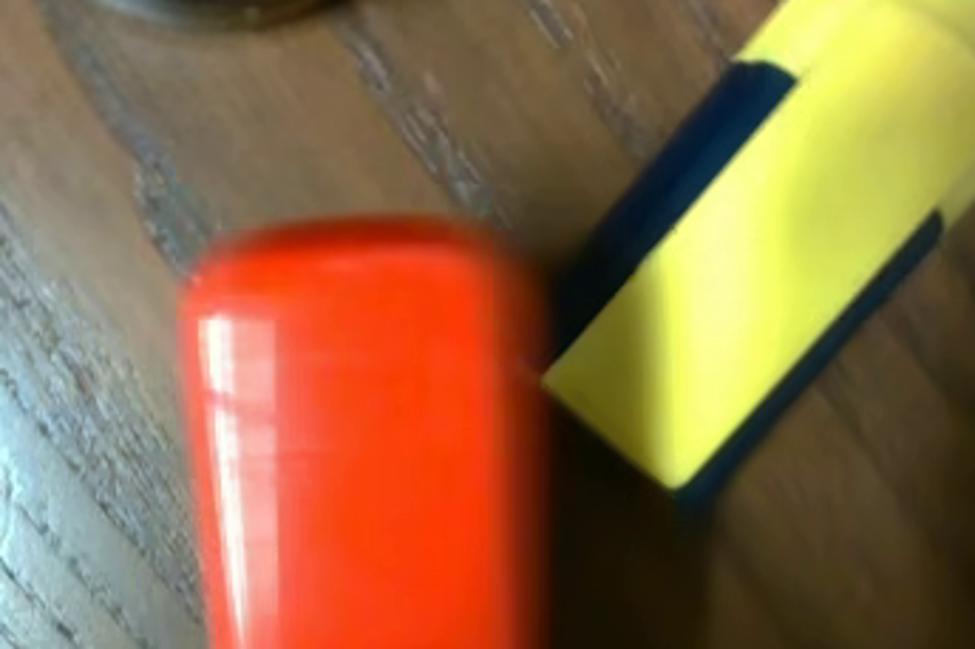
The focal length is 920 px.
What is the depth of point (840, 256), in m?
0.077
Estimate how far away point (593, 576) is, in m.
0.095
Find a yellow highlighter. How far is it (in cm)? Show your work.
Pixel: (916, 60)
Edge pixels: (741, 59), (936, 236)
Apparent size = sqrt((936 - 741)^2 + (236 - 59)^2) = 263 px
Real size: about 2.2 cm
Distance from the camera = focal length * real size / apparent size = 920 * 2.2 / 263 = 7.7 cm
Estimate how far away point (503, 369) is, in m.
0.065
